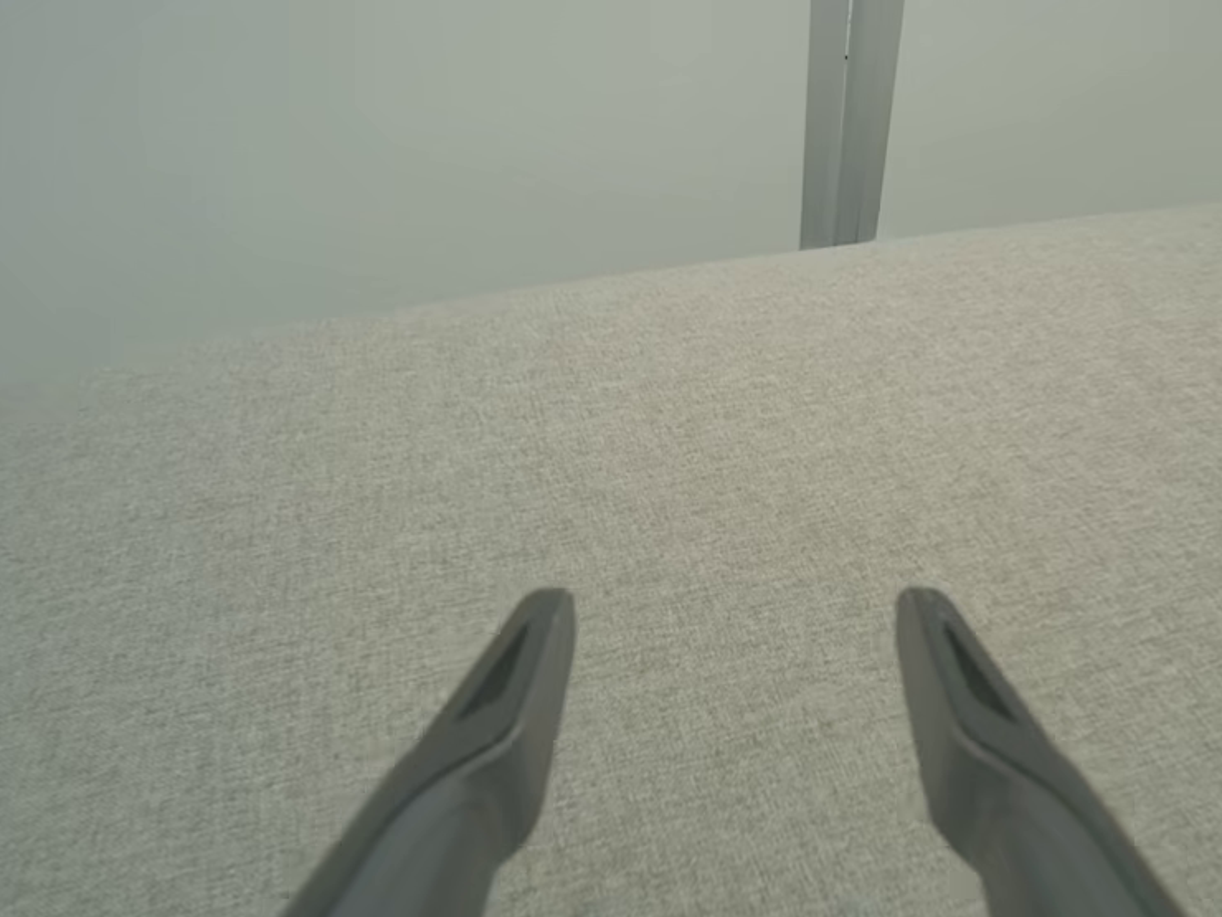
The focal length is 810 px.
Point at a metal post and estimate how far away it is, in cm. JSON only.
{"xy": [849, 114], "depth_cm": 62.4}
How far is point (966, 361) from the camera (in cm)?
27.5
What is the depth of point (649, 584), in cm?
19.9
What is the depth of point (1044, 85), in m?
0.650
